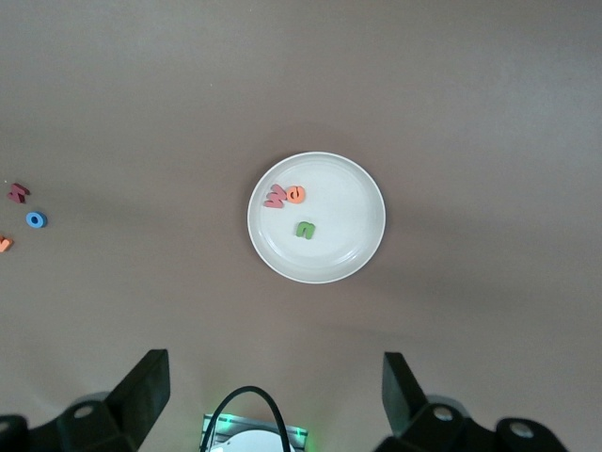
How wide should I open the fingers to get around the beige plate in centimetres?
19.8

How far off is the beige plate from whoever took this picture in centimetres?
55.1

